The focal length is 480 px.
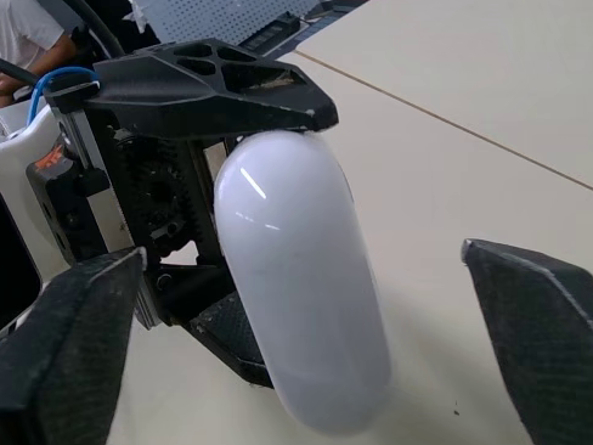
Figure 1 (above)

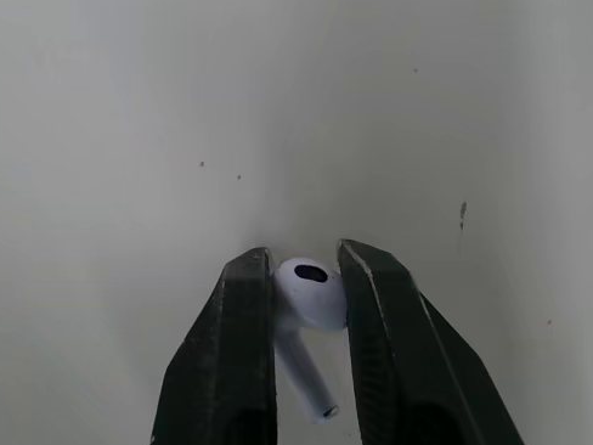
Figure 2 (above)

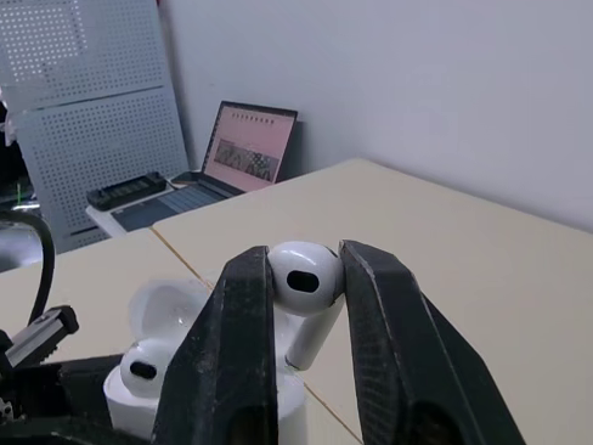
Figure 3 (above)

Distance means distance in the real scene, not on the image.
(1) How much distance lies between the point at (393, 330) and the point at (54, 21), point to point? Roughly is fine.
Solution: 137 cm
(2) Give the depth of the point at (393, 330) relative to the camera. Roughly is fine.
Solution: 7 cm
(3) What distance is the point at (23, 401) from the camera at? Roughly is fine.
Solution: 15 cm
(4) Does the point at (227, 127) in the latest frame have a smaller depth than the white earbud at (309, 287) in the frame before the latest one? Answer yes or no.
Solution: no
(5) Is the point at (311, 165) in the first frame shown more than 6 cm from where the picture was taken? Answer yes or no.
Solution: yes
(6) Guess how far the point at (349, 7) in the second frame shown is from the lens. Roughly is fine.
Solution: 9 cm
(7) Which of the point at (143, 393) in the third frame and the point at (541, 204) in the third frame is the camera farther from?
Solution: the point at (541, 204) in the third frame
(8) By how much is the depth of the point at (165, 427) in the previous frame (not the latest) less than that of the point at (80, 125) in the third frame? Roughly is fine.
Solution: 121 cm
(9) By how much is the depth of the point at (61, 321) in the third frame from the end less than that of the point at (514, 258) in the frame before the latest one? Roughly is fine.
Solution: 4 cm
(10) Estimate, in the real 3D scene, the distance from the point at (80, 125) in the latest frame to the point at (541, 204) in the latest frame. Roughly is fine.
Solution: 114 cm
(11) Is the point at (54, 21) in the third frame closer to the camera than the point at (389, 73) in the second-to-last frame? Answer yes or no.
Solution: no
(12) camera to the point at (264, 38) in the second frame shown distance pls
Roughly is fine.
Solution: 9 cm
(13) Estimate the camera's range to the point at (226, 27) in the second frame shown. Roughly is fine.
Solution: 9 cm
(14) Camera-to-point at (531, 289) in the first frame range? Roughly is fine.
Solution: 8 cm
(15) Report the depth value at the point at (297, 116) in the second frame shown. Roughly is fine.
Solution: 10 cm
